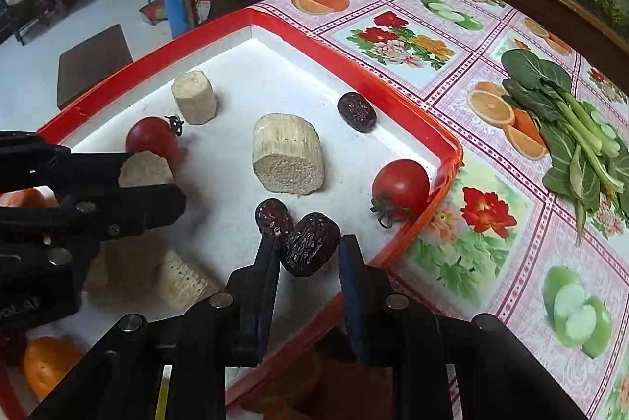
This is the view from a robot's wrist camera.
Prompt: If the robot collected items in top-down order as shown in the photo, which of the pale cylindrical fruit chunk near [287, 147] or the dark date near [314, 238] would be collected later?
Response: The dark date.

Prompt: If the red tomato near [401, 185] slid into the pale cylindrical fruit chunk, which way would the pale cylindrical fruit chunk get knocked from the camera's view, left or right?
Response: Left.

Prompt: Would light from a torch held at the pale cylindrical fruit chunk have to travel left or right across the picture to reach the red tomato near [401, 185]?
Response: Right.

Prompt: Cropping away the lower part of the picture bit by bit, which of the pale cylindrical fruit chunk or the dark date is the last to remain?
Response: The pale cylindrical fruit chunk.

